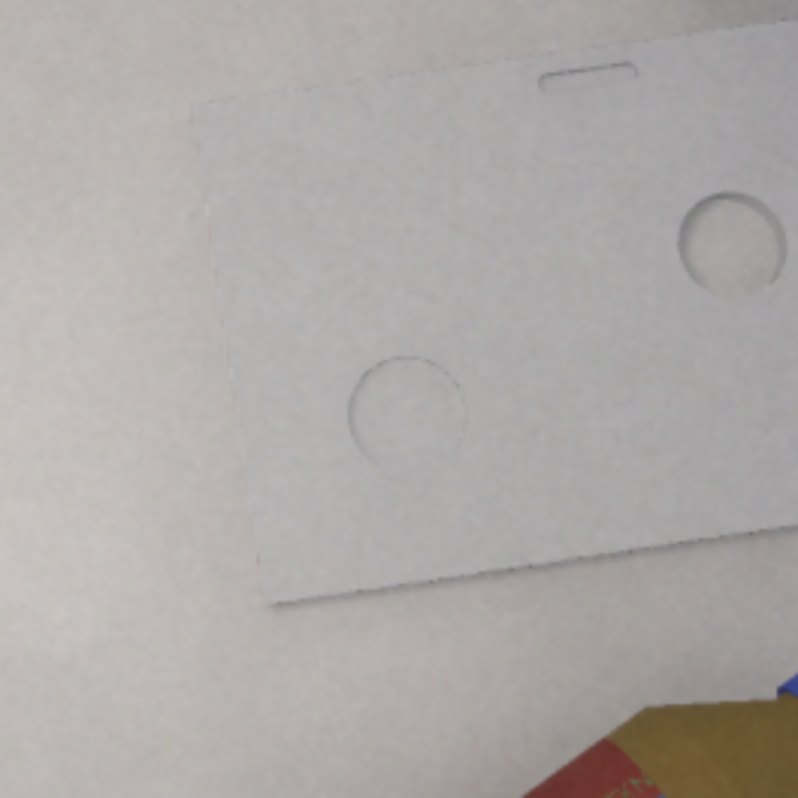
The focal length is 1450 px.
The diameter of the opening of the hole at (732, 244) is 1.3 inches.
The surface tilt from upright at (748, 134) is 90 deg.
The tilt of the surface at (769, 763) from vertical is 55 deg.
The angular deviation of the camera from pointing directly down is 10 deg.
